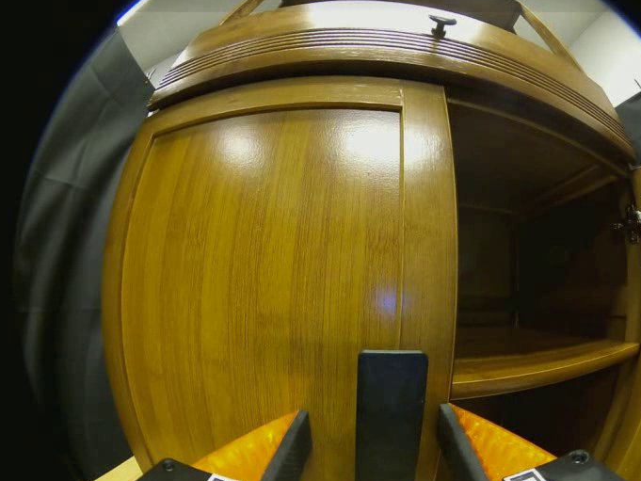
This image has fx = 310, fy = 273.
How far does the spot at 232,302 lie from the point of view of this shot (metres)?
roughly 0.177 m
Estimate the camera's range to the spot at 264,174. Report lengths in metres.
roughly 0.192 m
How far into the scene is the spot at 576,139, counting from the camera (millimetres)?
roughly 203 mm
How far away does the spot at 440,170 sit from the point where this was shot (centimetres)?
roughly 17.5 cm
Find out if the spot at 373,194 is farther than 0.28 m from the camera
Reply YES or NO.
NO
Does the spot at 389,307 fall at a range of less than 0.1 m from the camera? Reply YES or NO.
NO
